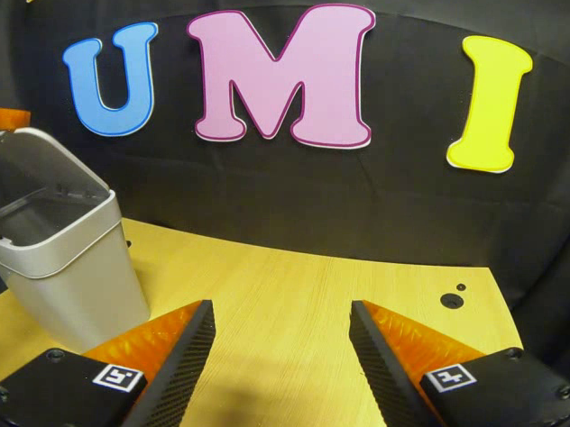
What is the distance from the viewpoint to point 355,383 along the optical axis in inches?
14.61

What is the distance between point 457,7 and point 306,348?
729 mm

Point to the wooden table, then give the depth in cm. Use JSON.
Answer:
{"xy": [288, 364], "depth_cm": 41.2}

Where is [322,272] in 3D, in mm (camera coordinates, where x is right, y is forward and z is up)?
(86, 645, -155)

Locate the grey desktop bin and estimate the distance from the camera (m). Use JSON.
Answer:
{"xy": [62, 269], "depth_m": 0.275}

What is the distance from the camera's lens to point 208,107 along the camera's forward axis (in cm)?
52.4

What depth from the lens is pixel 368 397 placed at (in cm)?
34.0

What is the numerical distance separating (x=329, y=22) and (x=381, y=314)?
48.6 cm

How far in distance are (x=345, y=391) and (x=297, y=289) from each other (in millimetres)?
276

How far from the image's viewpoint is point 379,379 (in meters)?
0.094

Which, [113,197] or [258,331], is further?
[258,331]

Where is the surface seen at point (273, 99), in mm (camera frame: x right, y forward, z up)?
(-19, 485, 235)

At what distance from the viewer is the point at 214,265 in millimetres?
657

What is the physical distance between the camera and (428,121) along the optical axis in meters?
0.440

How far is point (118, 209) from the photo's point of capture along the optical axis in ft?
1.256

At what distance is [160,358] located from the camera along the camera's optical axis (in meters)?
0.090

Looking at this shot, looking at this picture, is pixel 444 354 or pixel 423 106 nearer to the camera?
pixel 444 354

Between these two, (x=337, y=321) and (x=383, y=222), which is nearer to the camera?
(x=337, y=321)

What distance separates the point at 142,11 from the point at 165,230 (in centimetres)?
66.7
